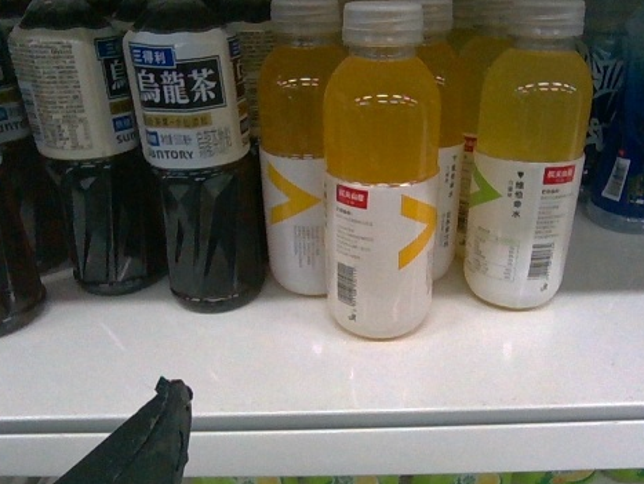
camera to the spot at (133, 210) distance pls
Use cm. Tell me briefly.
37.0 centimeters.
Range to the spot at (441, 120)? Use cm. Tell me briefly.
Maybe 32.2 centimeters.
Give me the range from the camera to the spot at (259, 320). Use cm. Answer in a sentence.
The depth is 35.4 centimeters.
